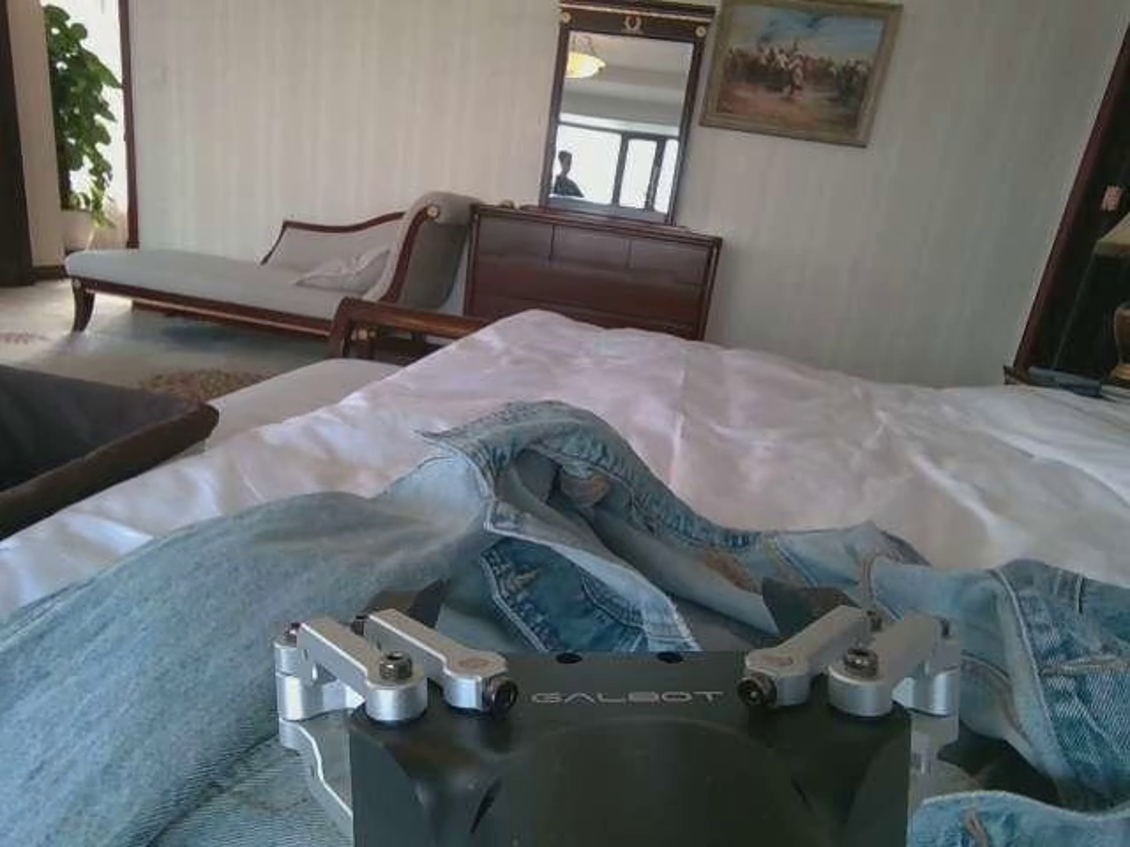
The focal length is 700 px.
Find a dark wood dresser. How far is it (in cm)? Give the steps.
Location: (606, 272)
Edge pixels: (470, 259), (711, 282)
Size in pixels = sqrt((711 - 470)^2 + (282 - 259)^2) = 242 px
Real size: about 112.1 cm
Distance from the camera = focal length * real size / size in pixels = 700 * 112.1 / 242 = 324.3 cm
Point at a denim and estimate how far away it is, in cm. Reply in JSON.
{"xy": [138, 671], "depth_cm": 25.0}
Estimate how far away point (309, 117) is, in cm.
366.9
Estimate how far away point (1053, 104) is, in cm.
315.9
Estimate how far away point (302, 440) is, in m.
0.720
